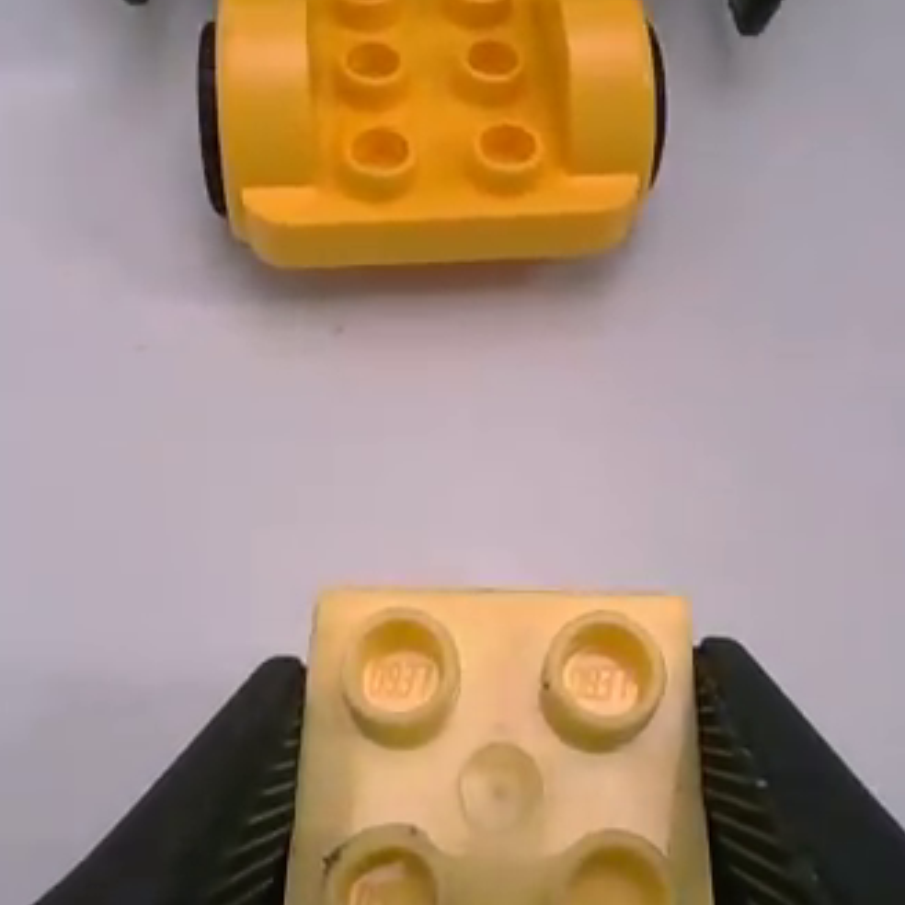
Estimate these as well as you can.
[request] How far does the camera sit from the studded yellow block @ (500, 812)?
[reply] approx. 8.0 cm
